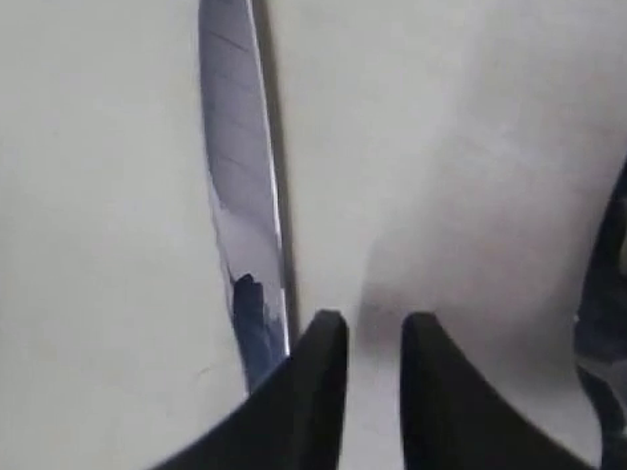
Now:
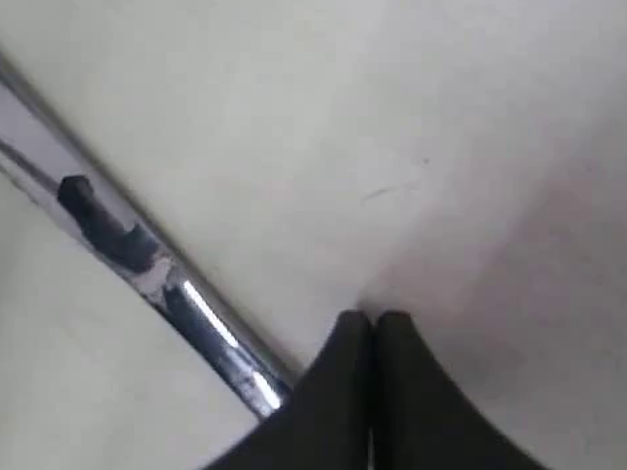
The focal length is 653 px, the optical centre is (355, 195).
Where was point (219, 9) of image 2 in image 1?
[67, 245]
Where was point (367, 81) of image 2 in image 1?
[172, 285]
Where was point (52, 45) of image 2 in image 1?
out of view
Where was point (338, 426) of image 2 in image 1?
on the gripper
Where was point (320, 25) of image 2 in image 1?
[133, 248]
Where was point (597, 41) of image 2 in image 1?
[314, 237]
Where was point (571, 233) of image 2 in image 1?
hidden
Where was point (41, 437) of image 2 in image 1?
out of view
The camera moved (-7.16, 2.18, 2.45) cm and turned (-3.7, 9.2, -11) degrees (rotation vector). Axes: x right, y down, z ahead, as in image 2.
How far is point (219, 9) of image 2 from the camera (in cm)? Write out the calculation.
In image 1: (67, 245)
Lens distortion: small
With the camera's turn undone = (67, 245) rotated by (3.7, -9.2, 11) degrees = (-69, 134)
Disparity in x = -69 − 219 = -288 px
Pixels from centre = -69 − 355 = -424 px
Depth = (focal length × move right − pixels from centre × move ahead) ÷ disparity = (653 × (-7.16) − (-424) × 2.45) ÷ (-288) = (-4675.48 − (-1038.8)) ÷ (-288) = -3636.68 ÷ (-288) = 12.6 cm
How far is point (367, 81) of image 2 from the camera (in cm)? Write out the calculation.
In image 1: (172, 285)
Lens distortion: small
With the camera's turn undone = (172, 285) rotated by (3.7, -9.2, 11) degrees = (44, 198)
Disparity in x = 44 − 367 = -323 px
Pixels from centre = 44 − 355 = -311 px
Depth = (focal length × move right − pixels from centre × move ahead) ÷ disparity = (653 × (-7.16) − (-311) × 2.45) ÷ (-323) = (-4675.48 − (-761.95)) ÷ (-323) = -3913.53 ÷ (-323) = 12.1 cm
